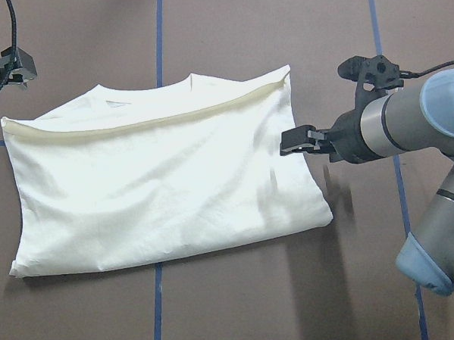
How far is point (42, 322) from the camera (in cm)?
79.4
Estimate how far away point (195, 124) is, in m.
0.90
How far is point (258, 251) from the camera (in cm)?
83.4
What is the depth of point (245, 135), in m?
0.88
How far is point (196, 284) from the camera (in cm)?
81.5
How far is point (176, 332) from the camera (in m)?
0.79
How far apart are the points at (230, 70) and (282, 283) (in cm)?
39.3
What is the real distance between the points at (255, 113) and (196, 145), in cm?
11.3
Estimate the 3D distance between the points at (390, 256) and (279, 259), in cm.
17.5
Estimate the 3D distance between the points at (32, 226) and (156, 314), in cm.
23.5
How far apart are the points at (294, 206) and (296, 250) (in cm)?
6.9
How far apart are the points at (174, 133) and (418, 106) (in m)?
0.41
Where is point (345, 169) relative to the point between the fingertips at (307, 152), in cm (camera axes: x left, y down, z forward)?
-7.4, 2.4, 4.0
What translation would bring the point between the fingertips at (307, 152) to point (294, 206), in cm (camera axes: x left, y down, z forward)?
2.5, 8.6, -1.8
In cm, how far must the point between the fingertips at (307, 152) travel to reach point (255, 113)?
11.1
